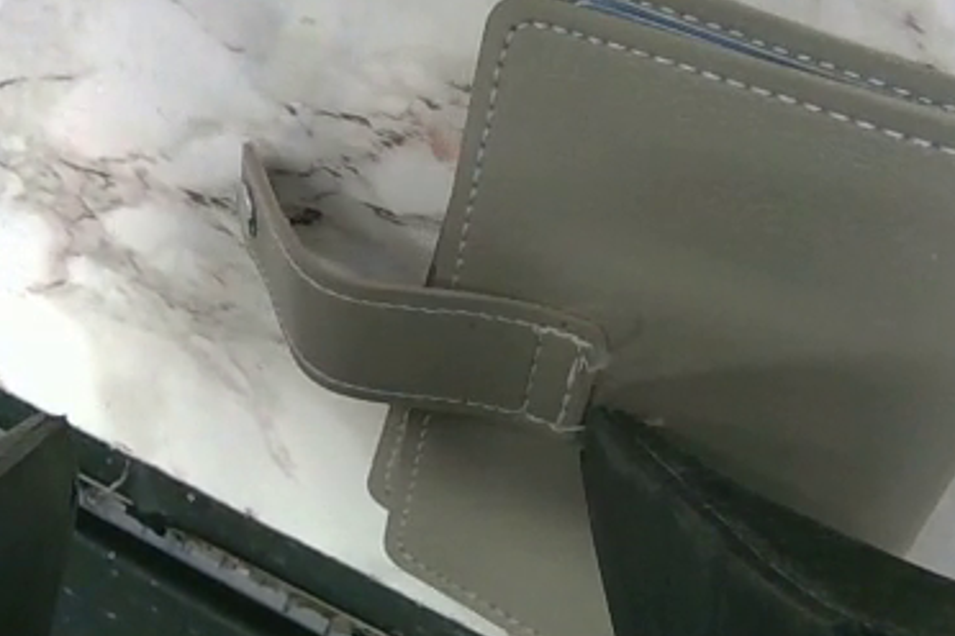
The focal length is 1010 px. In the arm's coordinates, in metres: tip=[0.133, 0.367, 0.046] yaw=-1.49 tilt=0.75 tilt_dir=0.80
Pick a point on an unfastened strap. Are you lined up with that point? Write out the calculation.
Unfastened strap: at (401, 326)
Going straight down, the gripper lands at: (366, 412)
Gap right in the picture ≈ 0.006 m
Gap up in the picture ≈ 0.015 m
Picture right, in the arm's axes = (cos(yaw), sin(yaw)) = (cos(-1.49), sin(-1.49)) = (0.081, -0.997)
Picture up, in the arm's axes = (-sin(yaw), cos(yaw)) = (0.997, 0.081)
Move = gap right × picture right + gap up × picture up = 0.006 × (0.081, -0.997) + 0.015 × (0.997, 0.081) = (0.015, -0.005) m
Target = tip + move = (0.133, 0.367) + (0.015, -0.005) = (0.148, 0.362) m
Length of the move = √(0.015² + (-0.005)²) = 0.016 m
Lined up (within 0.02 m)? 0.016 < 0.02, so yes
